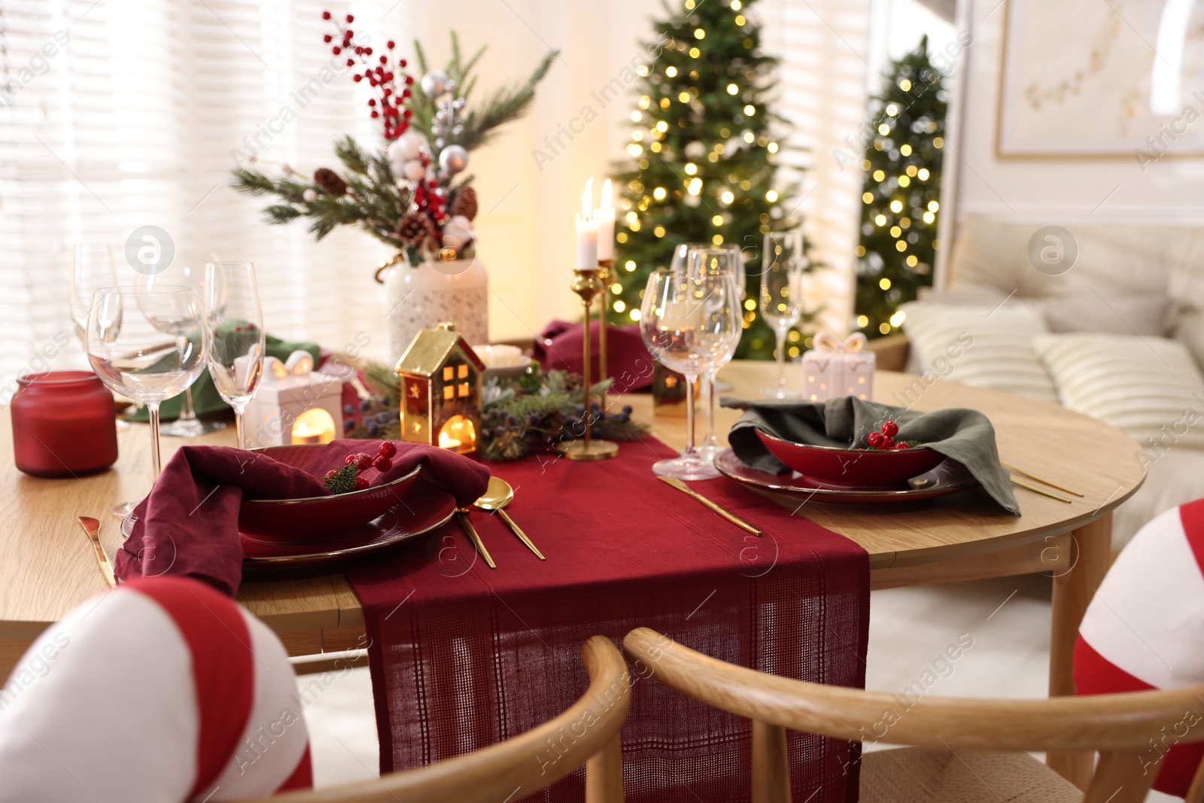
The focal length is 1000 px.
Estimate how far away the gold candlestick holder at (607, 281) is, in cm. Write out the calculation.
Edges: (607, 259), (607, 376)
True size ~ 18.0 cm
Size in pixels = 376 - 259 = 117 px
Distance = focal length * true size / size in pixels = 1000 * 18.0 / 117 = 153.8 cm
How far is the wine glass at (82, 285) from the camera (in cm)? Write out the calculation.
Edges: (84, 244), (84, 347)
True size ~ 16.8 cm
Size in pixels = 347 - 244 = 103 px
Distance = focal length * true size / size in pixels = 1000 * 16.8 / 103 = 163.1 cm
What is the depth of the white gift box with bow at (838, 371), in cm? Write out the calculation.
Edges: (801, 365), (875, 365)
True size ~ 11.5 cm
Size in pixels = 875 - 801 = 74 px
Distance = focal length * true size / size in pixels = 1000 * 11.5 / 74 = 155.4 cm
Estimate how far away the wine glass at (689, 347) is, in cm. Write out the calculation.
Edges: (696, 277), (672, 477)
True size ~ 25.1 cm
Size in pixels = sqrt((696 - 672)**2 + (477 - 277)**2) = 201 px
Distance = focal length * true size / size in pixels = 1000 * 25.1 / 201 = 124.9 cm
